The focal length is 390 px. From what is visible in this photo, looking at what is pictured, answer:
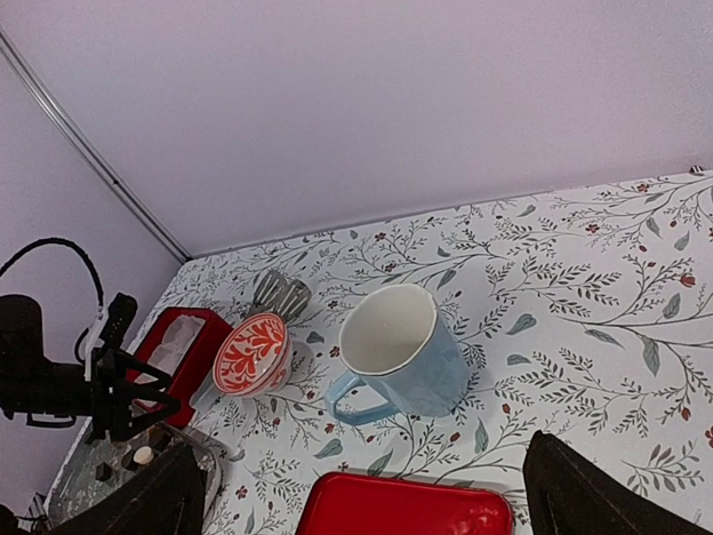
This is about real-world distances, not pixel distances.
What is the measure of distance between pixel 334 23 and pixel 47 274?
79.4 centimetres

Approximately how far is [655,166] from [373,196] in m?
0.412

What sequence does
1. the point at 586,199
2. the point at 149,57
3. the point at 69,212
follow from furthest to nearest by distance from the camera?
the point at 69,212 → the point at 149,57 → the point at 586,199

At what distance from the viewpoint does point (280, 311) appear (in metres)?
0.571

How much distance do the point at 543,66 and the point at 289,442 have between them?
1.636 ft

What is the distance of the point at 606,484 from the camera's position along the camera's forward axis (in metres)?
0.061

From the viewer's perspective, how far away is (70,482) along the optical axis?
0.534 meters

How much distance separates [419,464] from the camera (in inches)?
12.04

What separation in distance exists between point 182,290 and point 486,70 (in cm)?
75.2

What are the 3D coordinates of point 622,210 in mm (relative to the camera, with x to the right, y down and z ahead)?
(299, -64, 367)

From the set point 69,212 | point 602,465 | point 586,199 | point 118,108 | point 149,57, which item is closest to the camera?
point 602,465

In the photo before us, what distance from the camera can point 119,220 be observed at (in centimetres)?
85.3

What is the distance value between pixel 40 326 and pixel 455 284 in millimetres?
438

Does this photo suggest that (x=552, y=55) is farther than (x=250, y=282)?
No

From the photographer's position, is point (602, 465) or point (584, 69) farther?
point (584, 69)

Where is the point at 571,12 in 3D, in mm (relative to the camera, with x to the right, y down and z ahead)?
(221, -263, 299)

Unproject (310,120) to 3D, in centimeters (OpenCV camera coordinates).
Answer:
(-6.7, -21.1, 53.3)

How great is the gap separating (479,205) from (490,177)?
4.1cm

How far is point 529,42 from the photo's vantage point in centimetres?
34.5

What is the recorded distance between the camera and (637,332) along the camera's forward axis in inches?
10.85

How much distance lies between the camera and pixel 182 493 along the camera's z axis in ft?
0.263

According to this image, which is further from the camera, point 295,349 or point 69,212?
point 69,212

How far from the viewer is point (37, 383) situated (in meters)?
0.283
